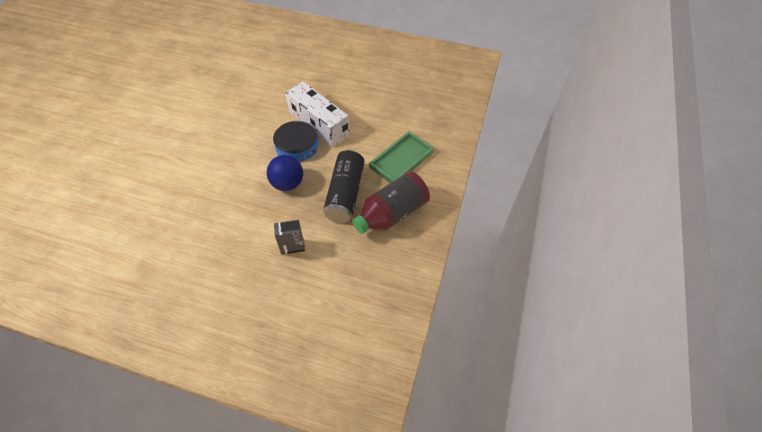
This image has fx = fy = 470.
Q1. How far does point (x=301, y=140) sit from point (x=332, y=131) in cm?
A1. approximately 6 centimeters

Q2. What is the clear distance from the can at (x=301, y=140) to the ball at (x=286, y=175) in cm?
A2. approximately 2 centimeters

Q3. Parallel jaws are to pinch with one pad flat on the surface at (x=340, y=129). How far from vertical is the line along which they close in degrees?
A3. approximately 90 degrees

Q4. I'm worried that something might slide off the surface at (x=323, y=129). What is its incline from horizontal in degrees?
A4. approximately 89 degrees

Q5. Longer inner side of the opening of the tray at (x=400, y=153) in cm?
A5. approximately 11 centimeters

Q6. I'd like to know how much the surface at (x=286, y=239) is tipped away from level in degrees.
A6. approximately 90 degrees

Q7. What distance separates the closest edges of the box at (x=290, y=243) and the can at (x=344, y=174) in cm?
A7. approximately 5 centimeters

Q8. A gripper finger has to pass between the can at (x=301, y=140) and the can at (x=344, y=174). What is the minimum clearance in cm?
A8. approximately 6 centimeters

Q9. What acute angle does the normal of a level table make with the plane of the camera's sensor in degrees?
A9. approximately 56 degrees

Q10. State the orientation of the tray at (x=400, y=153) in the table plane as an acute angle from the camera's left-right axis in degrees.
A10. approximately 47 degrees

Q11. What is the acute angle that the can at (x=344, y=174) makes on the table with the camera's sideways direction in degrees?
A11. approximately 81 degrees

